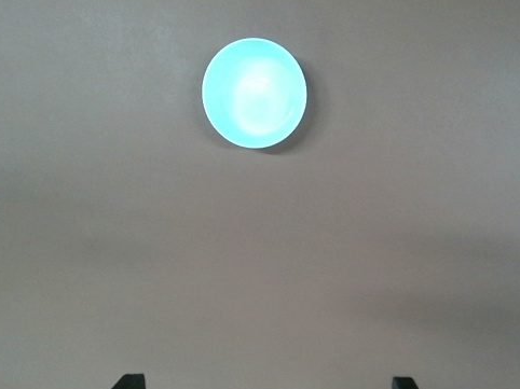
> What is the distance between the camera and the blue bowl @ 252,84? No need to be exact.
0.50 meters.
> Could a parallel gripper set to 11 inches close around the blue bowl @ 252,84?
Yes.
